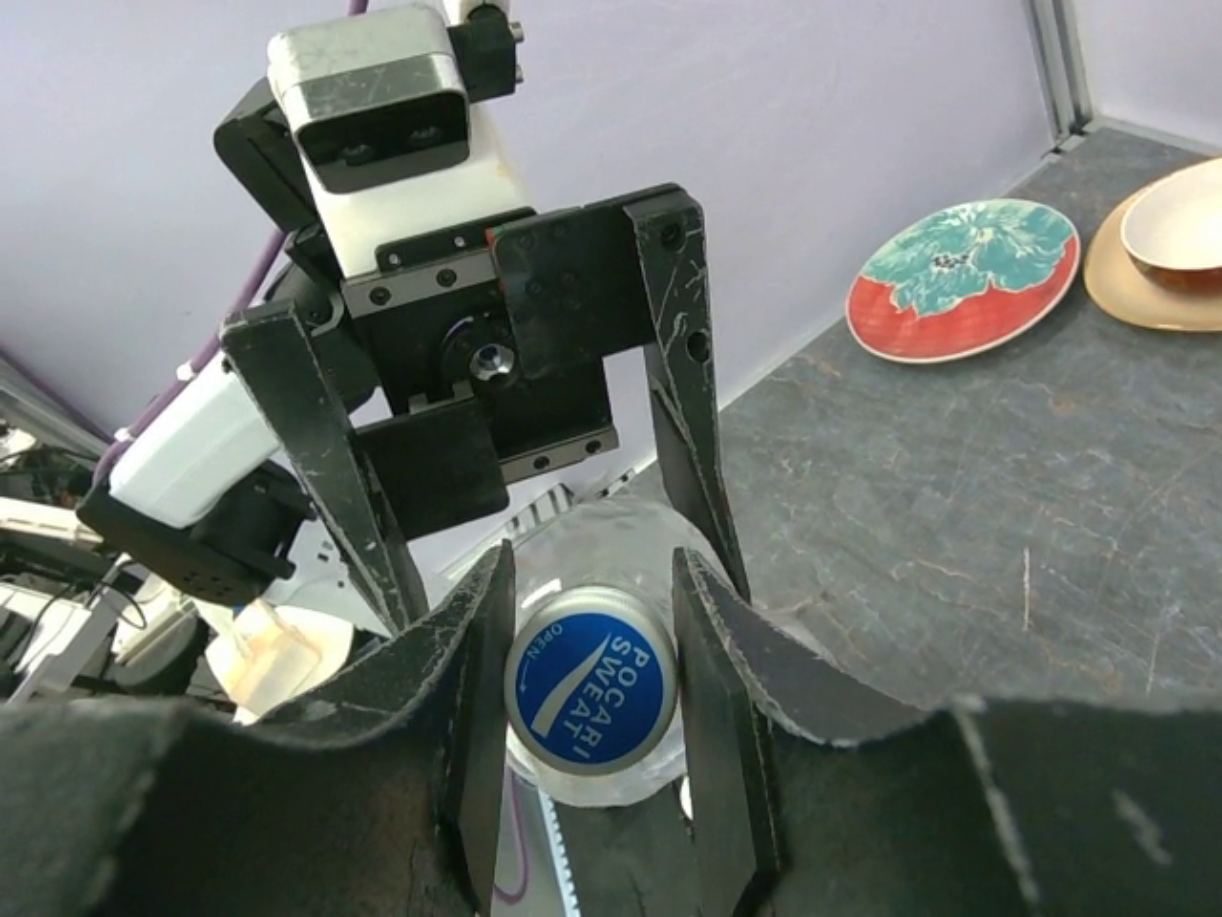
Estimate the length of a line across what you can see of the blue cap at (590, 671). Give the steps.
Real size ≈ 3.1 cm
Edges: (590, 587), (590, 774)
Size in the image = 774 - 587 = 187 px
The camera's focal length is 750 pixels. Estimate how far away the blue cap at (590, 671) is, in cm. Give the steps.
Distance = focal length * real size / size in the image = 750 * 3.1 / 187 = 12.4 cm
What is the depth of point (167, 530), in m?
0.47
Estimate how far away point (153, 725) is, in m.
0.04
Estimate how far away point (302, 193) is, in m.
0.27
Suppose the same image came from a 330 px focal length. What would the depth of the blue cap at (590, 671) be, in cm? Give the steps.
Distance = focal length * real size / size in the image = 330 * 3.1 / 187 = 5.5 cm
